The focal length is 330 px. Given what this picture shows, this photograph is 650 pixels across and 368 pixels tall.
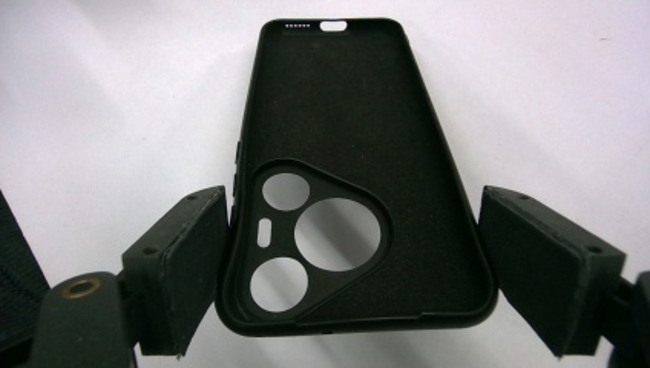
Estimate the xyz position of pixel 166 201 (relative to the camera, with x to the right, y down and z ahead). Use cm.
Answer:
(-7.4, 0.9, 15.7)

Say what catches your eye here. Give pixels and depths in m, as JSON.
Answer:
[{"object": "case", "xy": [345, 115], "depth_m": 0.138}]

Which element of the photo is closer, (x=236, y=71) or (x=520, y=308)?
(x=520, y=308)

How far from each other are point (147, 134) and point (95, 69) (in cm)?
5.9

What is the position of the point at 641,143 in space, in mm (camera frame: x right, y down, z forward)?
(173, -22, 180)

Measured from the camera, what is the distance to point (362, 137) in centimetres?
12.6

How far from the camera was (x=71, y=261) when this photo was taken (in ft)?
0.471

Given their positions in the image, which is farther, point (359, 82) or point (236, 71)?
point (236, 71)

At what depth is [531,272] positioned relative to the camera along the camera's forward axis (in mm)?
73

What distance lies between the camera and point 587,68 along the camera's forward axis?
203mm

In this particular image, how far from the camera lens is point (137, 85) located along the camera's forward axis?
18.7 cm

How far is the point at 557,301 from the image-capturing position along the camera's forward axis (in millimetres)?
65

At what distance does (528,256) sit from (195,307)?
0.074 meters

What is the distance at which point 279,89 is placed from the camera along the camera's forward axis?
152mm

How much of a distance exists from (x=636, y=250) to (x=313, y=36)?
0.191 m

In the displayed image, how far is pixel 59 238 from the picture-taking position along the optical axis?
14.8 cm

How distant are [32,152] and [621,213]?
11.54 inches

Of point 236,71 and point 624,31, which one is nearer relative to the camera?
point 236,71
